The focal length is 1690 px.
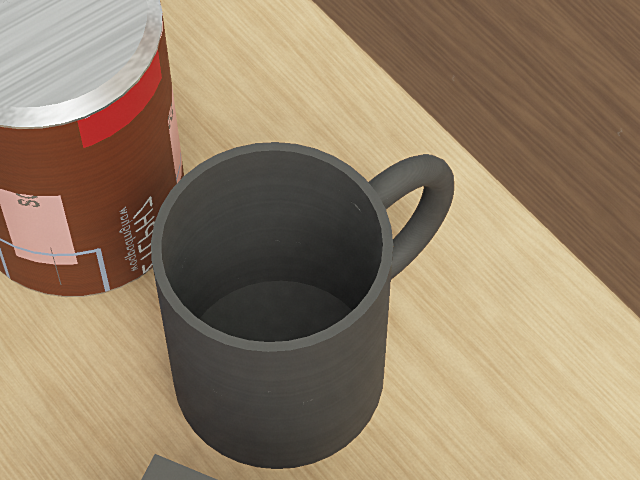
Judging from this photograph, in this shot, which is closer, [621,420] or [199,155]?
[621,420]

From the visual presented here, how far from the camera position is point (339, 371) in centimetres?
49.5

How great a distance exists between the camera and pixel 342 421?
527 millimetres

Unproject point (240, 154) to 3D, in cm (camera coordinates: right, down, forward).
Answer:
(-2.4, -2.5, 50.3)

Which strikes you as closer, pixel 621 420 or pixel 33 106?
pixel 33 106

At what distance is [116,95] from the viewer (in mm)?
487

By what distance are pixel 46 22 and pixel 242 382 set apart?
12.0 cm

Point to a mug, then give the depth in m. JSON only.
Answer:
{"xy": [285, 280], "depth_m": 0.573}

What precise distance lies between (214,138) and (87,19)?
118 millimetres

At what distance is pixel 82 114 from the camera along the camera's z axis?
483 millimetres

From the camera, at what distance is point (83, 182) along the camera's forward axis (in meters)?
0.511

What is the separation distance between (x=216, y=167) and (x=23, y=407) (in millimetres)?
113

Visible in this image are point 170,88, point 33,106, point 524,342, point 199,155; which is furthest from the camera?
point 199,155

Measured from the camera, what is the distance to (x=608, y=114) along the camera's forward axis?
5.096 feet

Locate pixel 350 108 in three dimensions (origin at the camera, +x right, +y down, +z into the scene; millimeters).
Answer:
(11, -48, 613)

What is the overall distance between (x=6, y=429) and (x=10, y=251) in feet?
0.190

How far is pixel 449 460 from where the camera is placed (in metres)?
0.544

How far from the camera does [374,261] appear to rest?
1.694 feet
